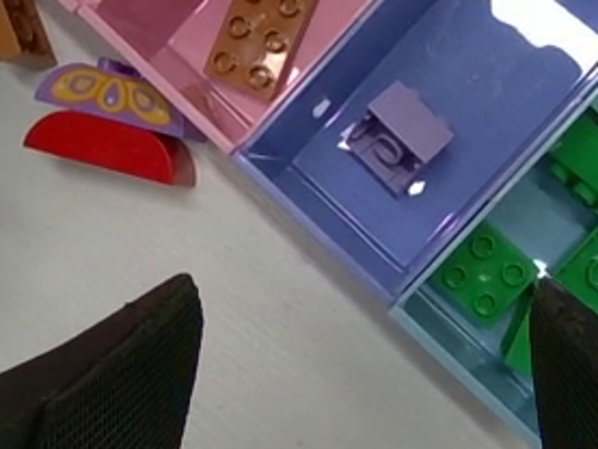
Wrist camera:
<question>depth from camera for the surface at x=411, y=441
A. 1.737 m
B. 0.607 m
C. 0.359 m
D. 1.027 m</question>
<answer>C</answer>
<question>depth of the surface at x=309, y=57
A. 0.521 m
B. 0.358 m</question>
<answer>B</answer>
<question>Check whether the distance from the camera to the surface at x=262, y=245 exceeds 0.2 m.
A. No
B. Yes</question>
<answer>B</answer>
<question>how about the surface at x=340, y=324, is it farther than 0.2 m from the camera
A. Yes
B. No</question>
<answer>A</answer>
